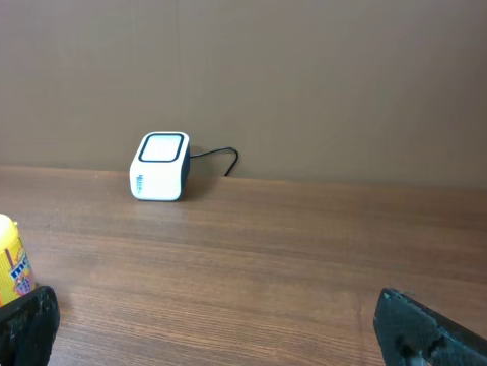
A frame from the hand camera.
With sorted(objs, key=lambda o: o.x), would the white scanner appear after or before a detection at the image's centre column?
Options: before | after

before

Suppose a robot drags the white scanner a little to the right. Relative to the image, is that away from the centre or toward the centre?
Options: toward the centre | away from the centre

toward the centre

